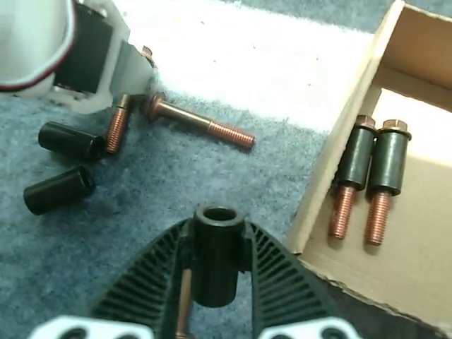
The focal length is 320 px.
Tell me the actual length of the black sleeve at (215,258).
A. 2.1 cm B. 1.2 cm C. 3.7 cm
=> C.
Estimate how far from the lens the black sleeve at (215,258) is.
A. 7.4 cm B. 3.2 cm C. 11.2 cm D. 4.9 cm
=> C.
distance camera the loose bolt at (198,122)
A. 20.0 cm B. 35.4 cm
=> A.
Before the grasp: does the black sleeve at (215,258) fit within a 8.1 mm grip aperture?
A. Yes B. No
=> B.
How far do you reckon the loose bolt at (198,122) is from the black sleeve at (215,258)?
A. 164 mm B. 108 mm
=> B.
